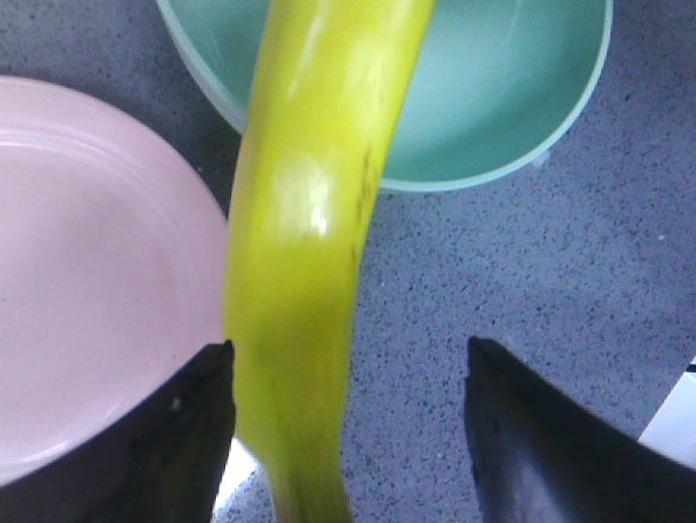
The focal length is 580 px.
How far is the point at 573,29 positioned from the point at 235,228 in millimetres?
204

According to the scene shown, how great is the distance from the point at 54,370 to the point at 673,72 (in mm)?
408

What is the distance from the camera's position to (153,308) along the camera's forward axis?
26.2 centimetres

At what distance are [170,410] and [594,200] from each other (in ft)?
1.081

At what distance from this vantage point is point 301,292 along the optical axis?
139 millimetres

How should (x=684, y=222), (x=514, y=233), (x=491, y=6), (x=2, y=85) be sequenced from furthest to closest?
(x=684, y=222) → (x=514, y=233) → (x=491, y=6) → (x=2, y=85)

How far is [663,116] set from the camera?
38.1cm

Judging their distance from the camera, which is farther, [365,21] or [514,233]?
[514,233]

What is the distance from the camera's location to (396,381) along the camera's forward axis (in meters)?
0.302

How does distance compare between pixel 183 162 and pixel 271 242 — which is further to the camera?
pixel 183 162

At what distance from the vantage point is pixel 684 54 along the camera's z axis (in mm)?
394

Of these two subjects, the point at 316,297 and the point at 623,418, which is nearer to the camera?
the point at 316,297

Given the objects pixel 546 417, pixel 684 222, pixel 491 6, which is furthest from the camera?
pixel 684 222

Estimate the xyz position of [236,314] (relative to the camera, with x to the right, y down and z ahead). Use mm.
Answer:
(-27, 13, 141)

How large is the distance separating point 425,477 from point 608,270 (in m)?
0.167

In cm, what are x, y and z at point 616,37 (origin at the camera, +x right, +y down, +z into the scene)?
(17.5, -14.6, 37.5)

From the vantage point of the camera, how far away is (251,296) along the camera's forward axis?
139mm

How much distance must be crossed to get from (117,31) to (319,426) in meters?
0.224

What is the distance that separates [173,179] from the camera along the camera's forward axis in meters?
0.256

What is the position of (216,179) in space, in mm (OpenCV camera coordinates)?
(-64, -40, 280)

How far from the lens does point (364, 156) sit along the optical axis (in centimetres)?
14.0

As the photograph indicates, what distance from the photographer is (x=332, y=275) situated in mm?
142

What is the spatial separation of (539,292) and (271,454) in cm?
23.7
